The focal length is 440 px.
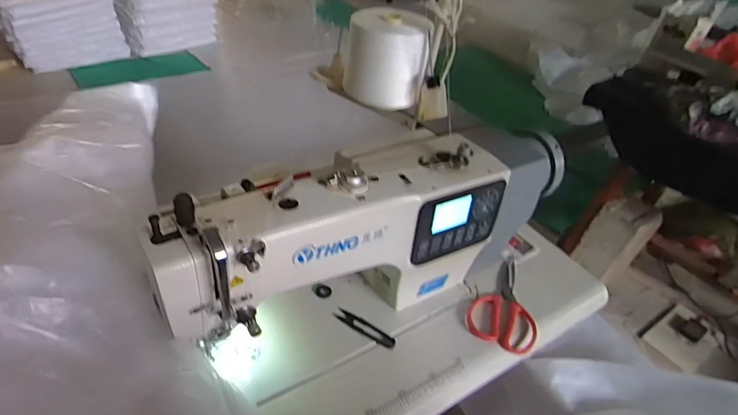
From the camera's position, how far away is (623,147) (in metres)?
1.58

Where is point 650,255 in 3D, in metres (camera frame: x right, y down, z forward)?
(1.170, 0.205, 1.929)

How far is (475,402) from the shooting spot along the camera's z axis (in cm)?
114.8

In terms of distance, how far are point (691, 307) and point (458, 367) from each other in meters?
1.59

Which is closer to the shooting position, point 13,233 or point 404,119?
point 13,233

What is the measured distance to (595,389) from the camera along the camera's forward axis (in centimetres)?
89.8

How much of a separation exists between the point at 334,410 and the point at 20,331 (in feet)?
1.15

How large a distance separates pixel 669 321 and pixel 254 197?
5.778 ft

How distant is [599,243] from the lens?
65.17 inches

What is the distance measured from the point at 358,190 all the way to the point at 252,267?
0.16 metres

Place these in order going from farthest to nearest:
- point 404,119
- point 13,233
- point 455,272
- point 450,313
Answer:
point 404,119 > point 455,272 > point 450,313 > point 13,233

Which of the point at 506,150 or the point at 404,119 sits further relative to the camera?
the point at 404,119

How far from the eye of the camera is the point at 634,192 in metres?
1.95

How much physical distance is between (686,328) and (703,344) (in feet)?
0.23

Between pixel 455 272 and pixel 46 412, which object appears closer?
pixel 46 412

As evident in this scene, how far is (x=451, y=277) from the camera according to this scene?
0.76 metres

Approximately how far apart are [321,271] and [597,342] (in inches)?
30.05

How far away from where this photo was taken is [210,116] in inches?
106.26

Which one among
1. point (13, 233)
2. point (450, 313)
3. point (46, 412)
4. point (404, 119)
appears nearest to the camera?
point (46, 412)

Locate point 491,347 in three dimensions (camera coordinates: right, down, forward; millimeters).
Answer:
(178, 206, 651)

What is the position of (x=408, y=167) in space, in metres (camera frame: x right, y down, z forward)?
(0.049, -0.049, 0.575)

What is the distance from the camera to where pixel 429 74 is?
2.997 ft

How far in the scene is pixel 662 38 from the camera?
164.5cm
